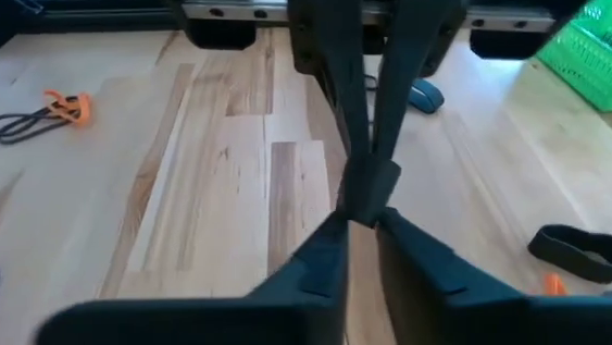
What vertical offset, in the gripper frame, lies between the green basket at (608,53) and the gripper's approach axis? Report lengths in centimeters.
up 3.7cm
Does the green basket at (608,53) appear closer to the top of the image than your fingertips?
yes
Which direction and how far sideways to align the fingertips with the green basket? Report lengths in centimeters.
right 23.4cm
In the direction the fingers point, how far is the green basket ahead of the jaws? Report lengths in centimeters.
23.4cm
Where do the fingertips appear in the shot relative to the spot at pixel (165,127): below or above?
below
